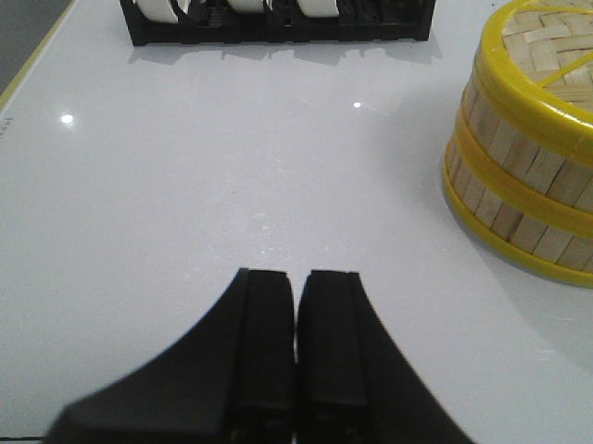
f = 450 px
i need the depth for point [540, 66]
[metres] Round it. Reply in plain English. Roughly 0.31 m.
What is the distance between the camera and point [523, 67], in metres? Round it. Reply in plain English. About 0.32 m.
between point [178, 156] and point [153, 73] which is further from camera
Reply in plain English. Point [153, 73] is the more distant one.
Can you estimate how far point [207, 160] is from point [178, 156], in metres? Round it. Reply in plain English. Just about 0.03 m.
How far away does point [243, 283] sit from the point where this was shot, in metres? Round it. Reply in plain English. Looks like 0.11 m.
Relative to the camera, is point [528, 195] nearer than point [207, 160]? Yes.
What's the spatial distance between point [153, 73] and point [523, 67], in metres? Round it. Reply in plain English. Looks like 0.44 m.
